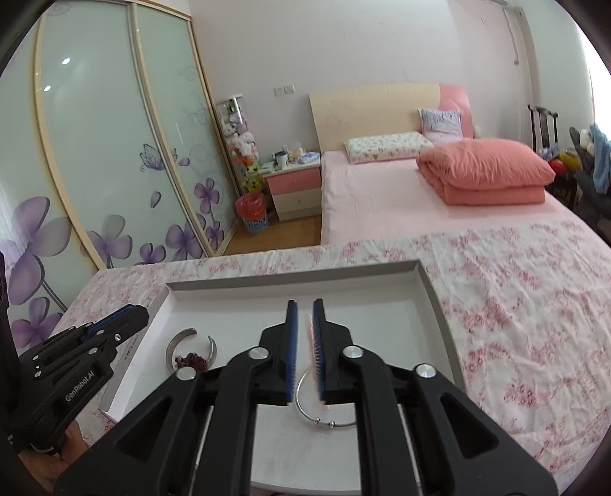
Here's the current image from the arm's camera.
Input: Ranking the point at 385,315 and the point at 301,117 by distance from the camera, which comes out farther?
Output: I'd go with the point at 301,117.
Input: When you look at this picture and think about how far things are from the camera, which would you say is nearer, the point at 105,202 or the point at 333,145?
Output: It looks like the point at 105,202 is nearer.
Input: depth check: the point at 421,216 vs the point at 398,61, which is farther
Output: The point at 398,61 is farther.
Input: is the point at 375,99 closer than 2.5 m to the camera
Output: Yep.
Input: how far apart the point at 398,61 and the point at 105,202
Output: 2.34 m or so.
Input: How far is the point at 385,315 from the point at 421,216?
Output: Somewhere around 0.82 m.
